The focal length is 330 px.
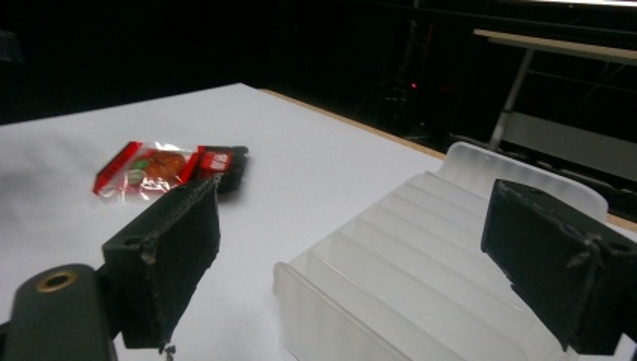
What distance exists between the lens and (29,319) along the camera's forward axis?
52 mm

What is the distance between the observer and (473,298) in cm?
20.0

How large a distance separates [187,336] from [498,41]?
1247mm

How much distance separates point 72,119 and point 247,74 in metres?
0.69

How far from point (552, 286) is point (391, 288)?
0.14m

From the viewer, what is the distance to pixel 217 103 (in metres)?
0.62

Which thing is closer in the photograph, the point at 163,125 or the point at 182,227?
the point at 182,227

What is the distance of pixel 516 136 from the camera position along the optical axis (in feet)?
5.26

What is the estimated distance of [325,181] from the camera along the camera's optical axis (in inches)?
16.21

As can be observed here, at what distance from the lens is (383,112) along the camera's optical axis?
5.792 ft

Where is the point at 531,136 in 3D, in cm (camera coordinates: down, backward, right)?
(-21.1, -155.9, 102.4)

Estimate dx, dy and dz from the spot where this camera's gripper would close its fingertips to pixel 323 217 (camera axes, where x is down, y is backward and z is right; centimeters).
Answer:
(3.3, -23.5, -0.3)

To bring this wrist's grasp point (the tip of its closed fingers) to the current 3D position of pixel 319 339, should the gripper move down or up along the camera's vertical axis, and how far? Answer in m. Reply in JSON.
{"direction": "down", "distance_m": 0.076}

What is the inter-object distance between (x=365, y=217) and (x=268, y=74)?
42.11 inches

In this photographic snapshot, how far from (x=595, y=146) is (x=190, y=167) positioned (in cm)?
168.1

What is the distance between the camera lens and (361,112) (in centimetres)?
172.6

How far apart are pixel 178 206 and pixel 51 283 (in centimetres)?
2.8

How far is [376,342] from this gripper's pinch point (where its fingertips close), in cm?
6.6

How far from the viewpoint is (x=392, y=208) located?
268 mm

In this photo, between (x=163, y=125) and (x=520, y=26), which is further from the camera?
(x=520, y=26)

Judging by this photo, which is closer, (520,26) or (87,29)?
(87,29)

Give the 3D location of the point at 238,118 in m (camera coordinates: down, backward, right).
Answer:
(-0.108, -0.567, -0.139)

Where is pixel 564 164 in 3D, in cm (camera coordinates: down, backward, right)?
(-8.9, -186.1, 141.3)

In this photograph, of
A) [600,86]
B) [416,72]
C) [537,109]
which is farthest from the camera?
[416,72]

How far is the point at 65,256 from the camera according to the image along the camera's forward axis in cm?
27.3

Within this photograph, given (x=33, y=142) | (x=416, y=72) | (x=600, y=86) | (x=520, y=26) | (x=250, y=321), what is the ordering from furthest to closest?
(x=416, y=72) > (x=600, y=86) > (x=520, y=26) > (x=33, y=142) > (x=250, y=321)

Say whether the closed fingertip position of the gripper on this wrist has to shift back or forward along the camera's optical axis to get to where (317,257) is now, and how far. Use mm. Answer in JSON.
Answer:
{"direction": "forward", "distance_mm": 98}
